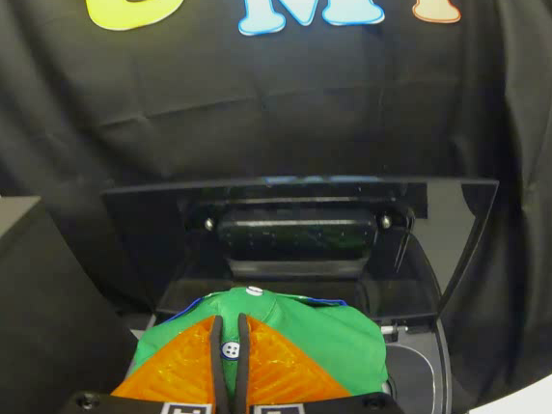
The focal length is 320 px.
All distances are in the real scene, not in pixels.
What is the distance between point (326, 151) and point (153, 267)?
592 mm

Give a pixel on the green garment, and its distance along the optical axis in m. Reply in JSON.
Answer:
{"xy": [327, 334], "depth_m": 0.141}

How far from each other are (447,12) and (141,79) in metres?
0.864

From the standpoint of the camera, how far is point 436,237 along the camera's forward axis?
27.8 centimetres

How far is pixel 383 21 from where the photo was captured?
0.621 m

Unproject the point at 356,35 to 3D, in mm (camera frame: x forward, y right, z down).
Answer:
(641, 209, -469)

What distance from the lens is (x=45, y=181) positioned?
0.789 meters

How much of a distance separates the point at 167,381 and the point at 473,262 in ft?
3.636

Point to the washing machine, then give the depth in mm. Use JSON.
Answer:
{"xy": [419, 388], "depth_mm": 283}

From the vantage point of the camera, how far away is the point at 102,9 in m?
0.575

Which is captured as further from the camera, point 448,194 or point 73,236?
point 73,236

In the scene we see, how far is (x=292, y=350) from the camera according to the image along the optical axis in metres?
0.108

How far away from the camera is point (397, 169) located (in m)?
0.840

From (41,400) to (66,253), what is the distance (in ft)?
0.722

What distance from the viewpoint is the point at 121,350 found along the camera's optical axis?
0.405 meters

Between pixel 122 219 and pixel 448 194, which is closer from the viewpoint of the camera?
pixel 448 194

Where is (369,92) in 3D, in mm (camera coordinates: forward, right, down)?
(721, 240, -324)

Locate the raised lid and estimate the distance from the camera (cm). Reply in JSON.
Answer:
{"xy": [443, 238], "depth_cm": 27.9}

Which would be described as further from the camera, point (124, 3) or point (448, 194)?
point (124, 3)

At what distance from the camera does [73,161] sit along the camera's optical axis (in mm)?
783
